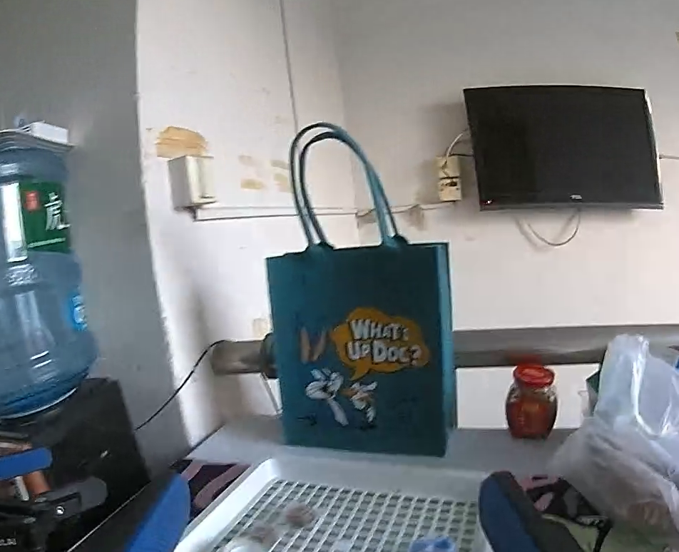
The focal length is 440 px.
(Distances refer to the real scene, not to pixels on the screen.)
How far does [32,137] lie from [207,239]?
1.243ft

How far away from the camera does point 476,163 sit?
5.022 ft

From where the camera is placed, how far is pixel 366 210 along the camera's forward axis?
1.763m

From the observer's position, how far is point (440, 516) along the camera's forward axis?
0.411m

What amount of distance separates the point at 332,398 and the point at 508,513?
1.824 feet

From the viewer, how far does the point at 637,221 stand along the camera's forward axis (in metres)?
1.421

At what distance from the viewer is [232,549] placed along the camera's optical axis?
36.2 centimetres

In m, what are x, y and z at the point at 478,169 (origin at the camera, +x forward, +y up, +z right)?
(1.530, 0.406, 0.503)

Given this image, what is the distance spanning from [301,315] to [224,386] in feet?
0.903

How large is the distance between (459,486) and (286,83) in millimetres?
1128

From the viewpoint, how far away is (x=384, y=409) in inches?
23.80

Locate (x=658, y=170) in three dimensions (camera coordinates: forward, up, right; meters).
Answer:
(1.306, 0.460, 1.189)

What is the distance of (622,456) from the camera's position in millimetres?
378

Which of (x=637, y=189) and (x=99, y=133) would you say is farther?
(x=637, y=189)

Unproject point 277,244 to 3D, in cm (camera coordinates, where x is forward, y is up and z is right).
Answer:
(107.4, 8.0, -15.1)

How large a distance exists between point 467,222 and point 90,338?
54.81 inches

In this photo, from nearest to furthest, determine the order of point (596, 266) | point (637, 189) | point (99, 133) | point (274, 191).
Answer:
1. point (99, 133)
2. point (274, 191)
3. point (637, 189)
4. point (596, 266)

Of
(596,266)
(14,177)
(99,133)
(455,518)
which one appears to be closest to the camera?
(455,518)

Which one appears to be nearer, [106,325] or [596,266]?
[106,325]

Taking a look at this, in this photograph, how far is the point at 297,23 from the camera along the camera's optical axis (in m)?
1.289

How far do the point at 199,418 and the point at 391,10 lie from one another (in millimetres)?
1720

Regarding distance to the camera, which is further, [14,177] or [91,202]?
[91,202]

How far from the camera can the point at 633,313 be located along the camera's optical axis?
4.792ft
